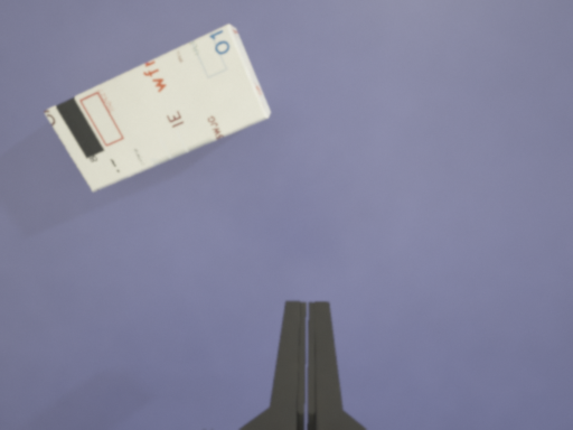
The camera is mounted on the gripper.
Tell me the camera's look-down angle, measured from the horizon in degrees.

Around 69°

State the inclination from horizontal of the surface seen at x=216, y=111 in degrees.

Around 0°

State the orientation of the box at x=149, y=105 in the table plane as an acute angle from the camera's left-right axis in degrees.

Around 22°

